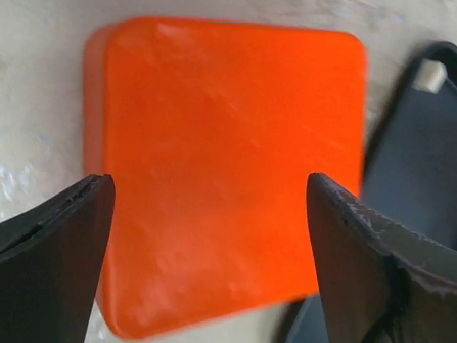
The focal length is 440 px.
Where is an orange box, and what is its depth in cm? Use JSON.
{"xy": [223, 101], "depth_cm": 25.8}
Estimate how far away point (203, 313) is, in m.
0.265
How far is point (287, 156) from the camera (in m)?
0.286
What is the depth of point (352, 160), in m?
0.315
